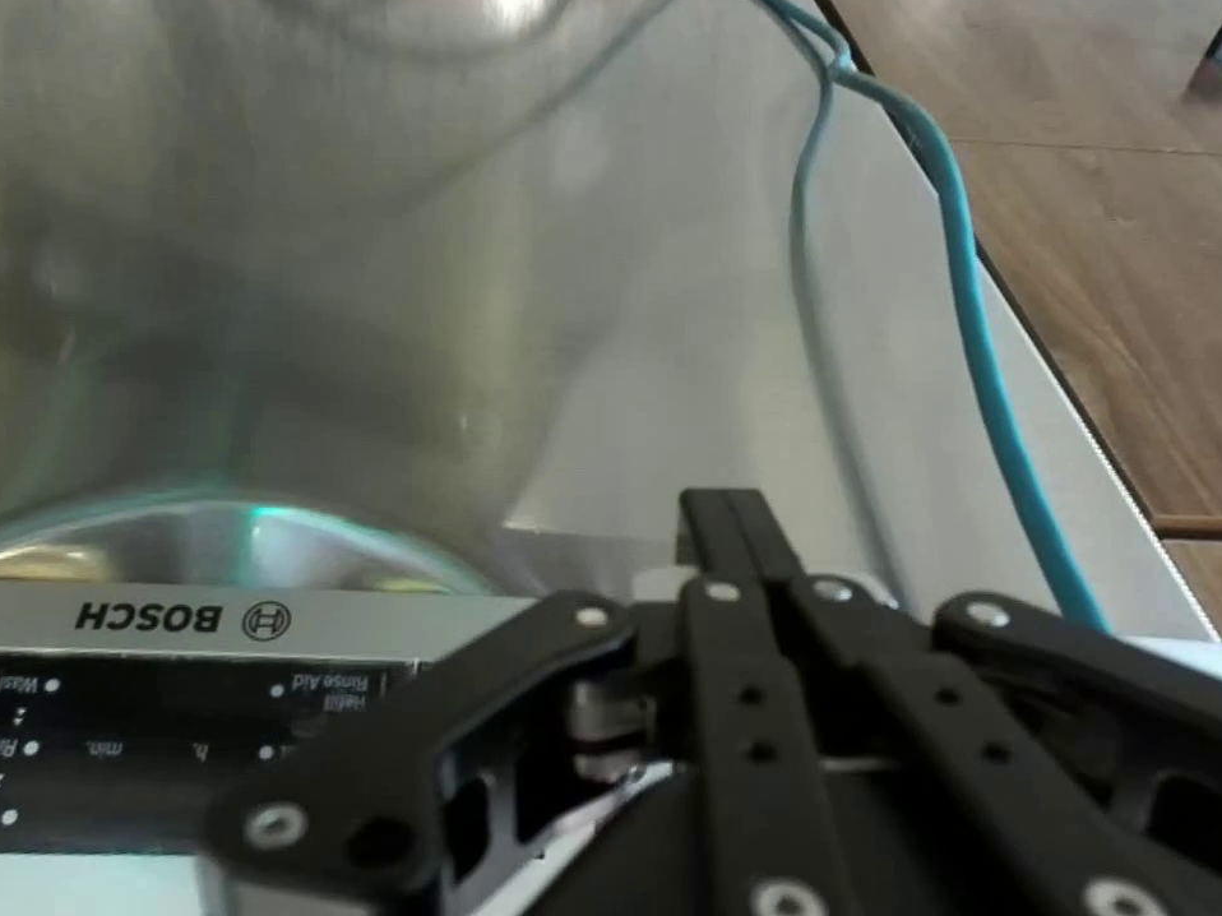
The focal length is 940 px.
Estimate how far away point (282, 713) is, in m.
0.221
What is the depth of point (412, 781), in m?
0.091
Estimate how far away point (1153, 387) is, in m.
0.375
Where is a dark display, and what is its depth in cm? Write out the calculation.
Location: (42, 754)
Endpoints: (121, 851), (123, 659)
Apparent span = √((123 − 121)² + (851 − 659)²) = 192 px
Real span ≈ 4.4 cm
Distance from the camera = focal length × real span / apparent span = 940 × 4.4 / 192 = 21.5 cm
